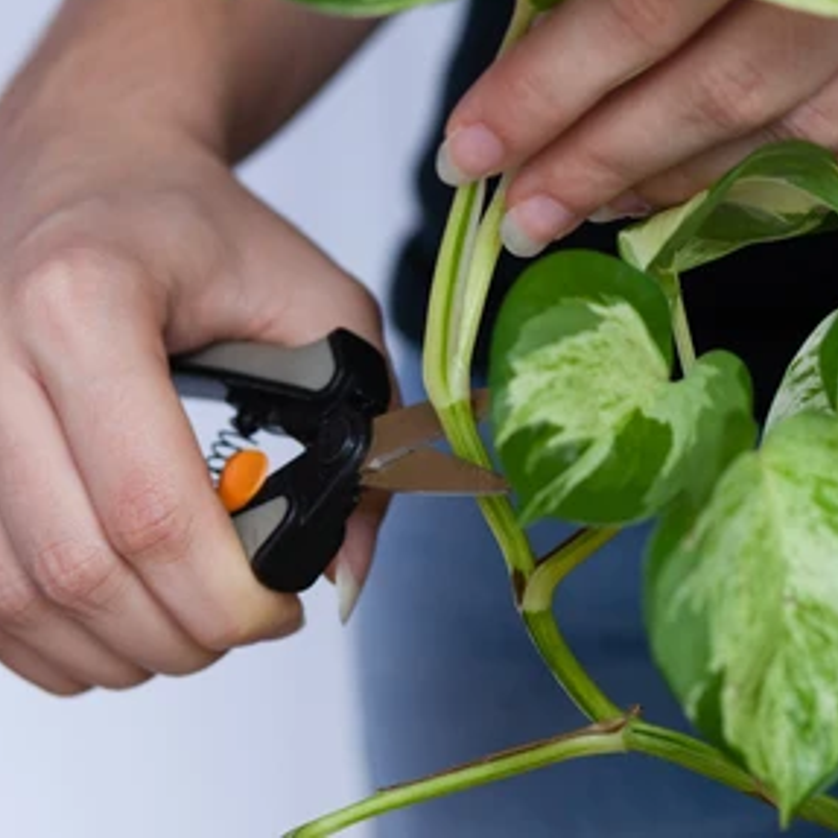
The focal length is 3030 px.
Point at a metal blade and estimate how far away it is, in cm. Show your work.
Location: (436, 477)
Edge pixels: (366, 474), (509, 483)
Span in pixels = sqrt((509 - 366)^2 + (483 - 474)^2) = 143 px
True span: about 2.9 cm
Depth = focal length * true span / span in pixels = 3030 * 2.9 / 143 = 61.4 cm
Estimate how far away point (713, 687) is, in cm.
46.2
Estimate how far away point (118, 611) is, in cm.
69.6
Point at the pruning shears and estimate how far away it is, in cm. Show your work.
Location: (328, 439)
Edge pixels: (176, 386), (506, 491)
Span in pixels = sqrt((506 - 176)^2 + (491 - 386)^2) = 346 px
True span: about 7.5 cm
Depth = focal length * true span / span in pixels = 3030 * 7.5 / 346 = 65.7 cm
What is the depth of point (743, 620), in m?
0.465
